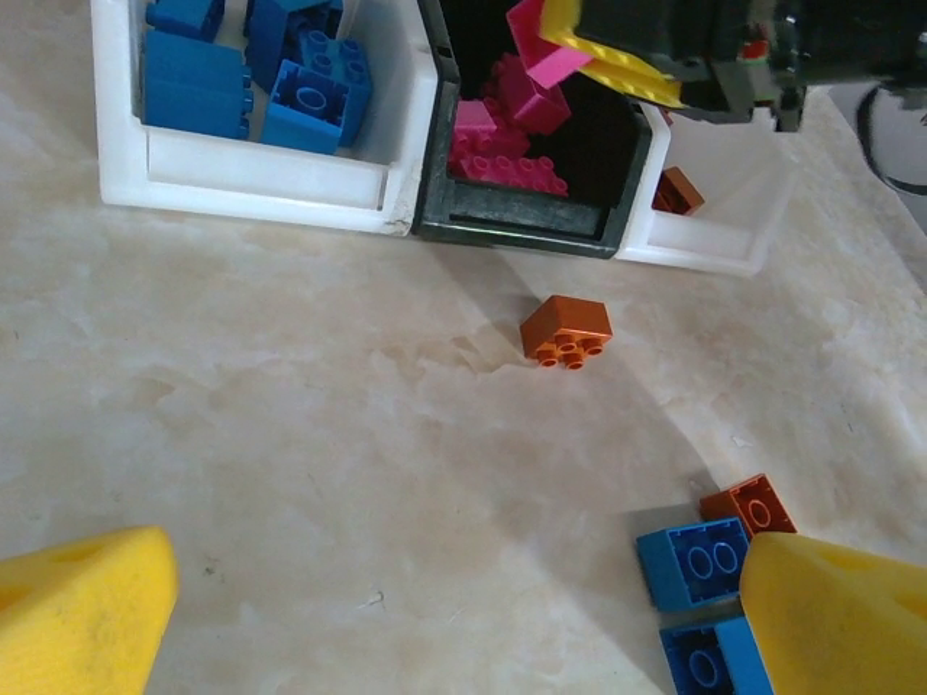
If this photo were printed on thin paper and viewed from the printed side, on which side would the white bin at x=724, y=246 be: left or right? right
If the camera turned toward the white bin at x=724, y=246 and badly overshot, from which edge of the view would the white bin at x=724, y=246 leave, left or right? left
